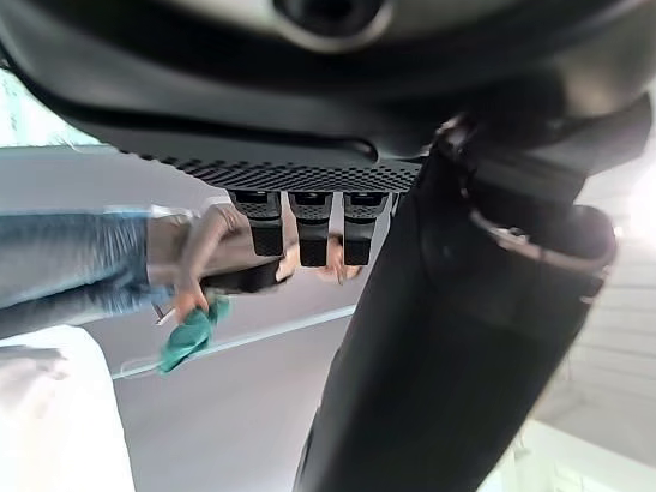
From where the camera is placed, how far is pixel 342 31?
5.5cm

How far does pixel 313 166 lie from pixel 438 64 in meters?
0.033

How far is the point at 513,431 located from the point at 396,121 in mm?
61

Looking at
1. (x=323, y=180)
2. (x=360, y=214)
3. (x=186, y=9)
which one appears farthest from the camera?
(x=360, y=214)

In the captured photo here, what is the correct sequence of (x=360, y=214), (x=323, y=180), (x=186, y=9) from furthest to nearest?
1. (x=360, y=214)
2. (x=323, y=180)
3. (x=186, y=9)

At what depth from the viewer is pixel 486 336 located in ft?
0.193

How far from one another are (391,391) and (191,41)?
6.8cm

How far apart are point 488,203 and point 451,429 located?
42mm

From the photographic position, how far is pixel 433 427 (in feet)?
0.219

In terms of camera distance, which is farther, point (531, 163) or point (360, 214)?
point (360, 214)

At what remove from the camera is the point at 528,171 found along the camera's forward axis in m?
0.055

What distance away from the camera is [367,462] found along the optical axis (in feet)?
0.227

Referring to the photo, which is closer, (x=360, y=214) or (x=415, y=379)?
(x=415, y=379)

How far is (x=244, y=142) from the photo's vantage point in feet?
0.227

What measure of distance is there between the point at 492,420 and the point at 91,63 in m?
0.088

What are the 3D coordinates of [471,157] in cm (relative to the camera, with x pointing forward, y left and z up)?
(5.7, -2.3, 1.4)

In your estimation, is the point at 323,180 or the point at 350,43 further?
the point at 323,180

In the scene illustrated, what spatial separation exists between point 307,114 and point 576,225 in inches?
1.82

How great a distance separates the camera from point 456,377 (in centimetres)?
6.4

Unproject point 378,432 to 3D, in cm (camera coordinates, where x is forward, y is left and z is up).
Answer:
(6.9, -1.0, -3.6)

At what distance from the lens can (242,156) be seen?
75mm

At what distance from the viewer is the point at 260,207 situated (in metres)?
0.169

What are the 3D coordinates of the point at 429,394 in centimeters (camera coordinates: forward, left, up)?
(6.7, -1.9, -2.8)
